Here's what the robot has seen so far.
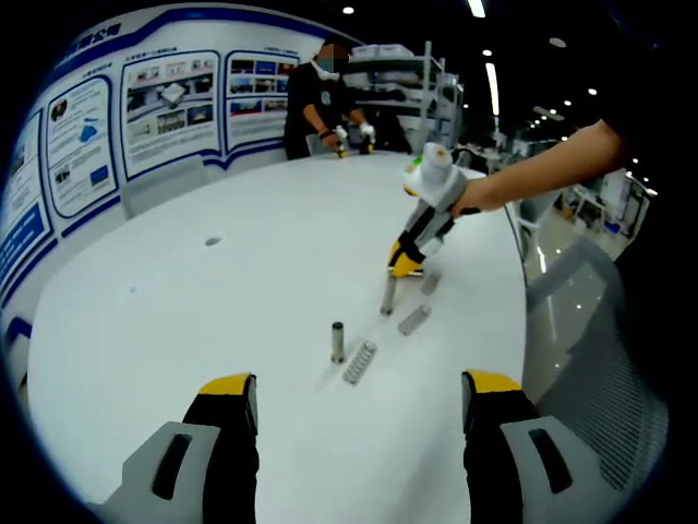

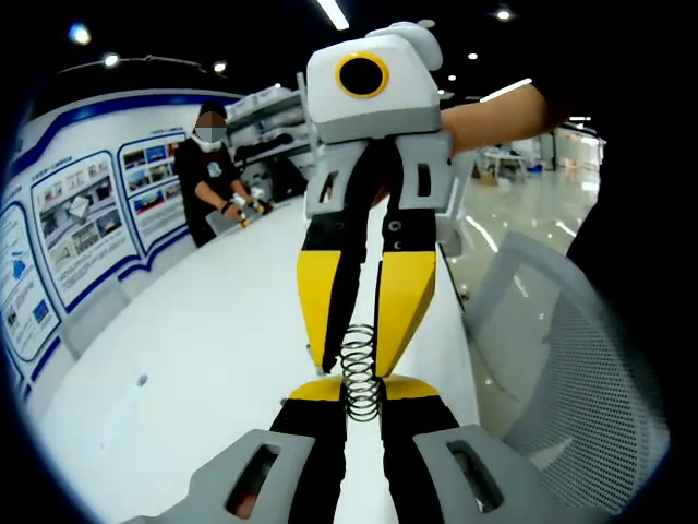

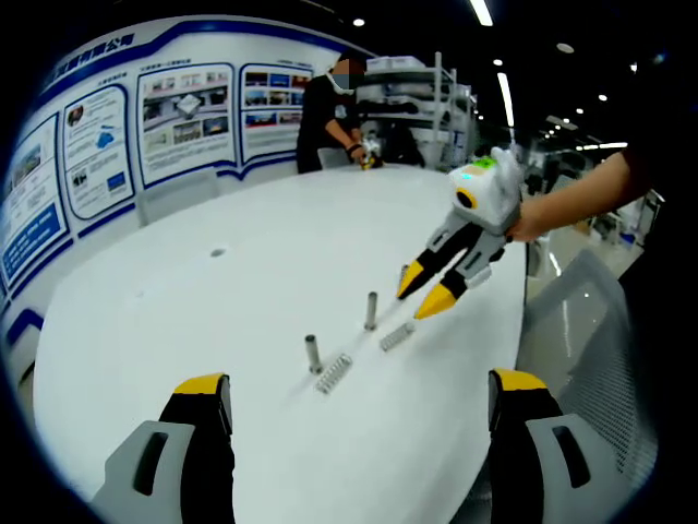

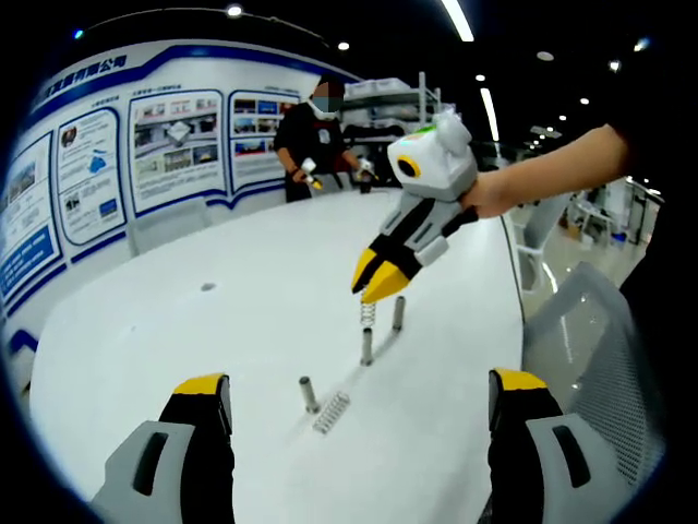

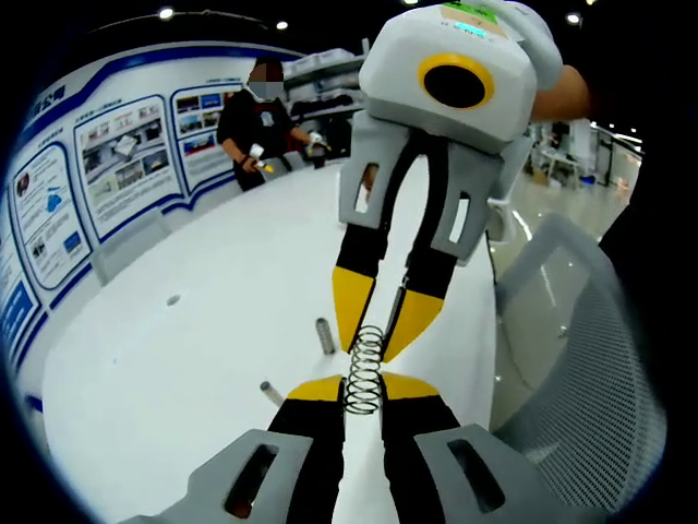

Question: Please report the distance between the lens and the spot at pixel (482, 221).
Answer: Around 10.4 cm.

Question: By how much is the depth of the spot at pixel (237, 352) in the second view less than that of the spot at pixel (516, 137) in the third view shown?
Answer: 257.5 cm.

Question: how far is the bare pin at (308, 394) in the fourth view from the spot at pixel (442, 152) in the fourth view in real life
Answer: Around 25.9 cm.

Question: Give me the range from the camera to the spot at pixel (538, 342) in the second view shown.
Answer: Around 20.5 cm.

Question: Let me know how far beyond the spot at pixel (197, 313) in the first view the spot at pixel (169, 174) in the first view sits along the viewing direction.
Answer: Around 41.1 cm.

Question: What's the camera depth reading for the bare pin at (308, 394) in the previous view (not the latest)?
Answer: Around 20.0 cm.

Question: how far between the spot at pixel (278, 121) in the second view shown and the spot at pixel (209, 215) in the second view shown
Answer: Around 253.4 cm.

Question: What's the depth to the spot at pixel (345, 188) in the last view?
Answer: Around 10.9 cm.

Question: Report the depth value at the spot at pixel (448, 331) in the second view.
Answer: Around 32.8 cm.

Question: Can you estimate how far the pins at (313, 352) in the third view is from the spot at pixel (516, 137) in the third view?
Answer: Around 470.2 cm.

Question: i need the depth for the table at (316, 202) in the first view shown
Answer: Around 63.0 cm.

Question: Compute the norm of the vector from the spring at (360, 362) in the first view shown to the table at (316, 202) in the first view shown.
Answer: Around 50.0 cm.

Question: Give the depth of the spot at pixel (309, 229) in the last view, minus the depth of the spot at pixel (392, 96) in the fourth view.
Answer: -142.2 cm.

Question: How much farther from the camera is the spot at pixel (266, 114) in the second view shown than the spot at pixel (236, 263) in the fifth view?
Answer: 167.7 cm.

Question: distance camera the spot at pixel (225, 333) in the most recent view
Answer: Around 31.9 cm.

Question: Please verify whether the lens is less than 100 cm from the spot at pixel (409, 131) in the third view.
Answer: Nope.

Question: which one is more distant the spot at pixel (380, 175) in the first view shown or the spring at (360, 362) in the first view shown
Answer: The spot at pixel (380, 175) in the first view shown.

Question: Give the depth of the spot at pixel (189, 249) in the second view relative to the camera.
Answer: Around 207.3 cm.

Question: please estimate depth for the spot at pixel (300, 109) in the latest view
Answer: Around 210.0 cm.

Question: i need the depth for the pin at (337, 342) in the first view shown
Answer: Around 21.6 cm.

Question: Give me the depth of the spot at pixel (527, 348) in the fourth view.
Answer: Around 29.1 cm.

